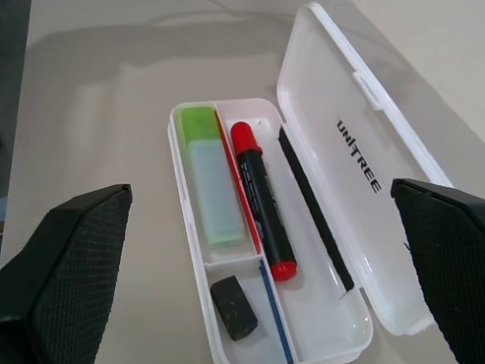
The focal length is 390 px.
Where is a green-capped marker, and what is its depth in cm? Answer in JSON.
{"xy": [211, 174], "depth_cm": 27.4}
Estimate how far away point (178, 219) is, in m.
0.261
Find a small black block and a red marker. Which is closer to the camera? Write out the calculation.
Small black block: at (232, 306), depth ≈ 21.4 cm
Red marker: at (261, 202), depth ≈ 25.6 cm
Comparison: 21.4 < 25.6
Closer: small black block
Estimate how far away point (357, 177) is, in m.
0.228
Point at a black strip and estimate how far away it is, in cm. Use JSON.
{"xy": [314, 210], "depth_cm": 26.6}
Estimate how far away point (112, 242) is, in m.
0.087
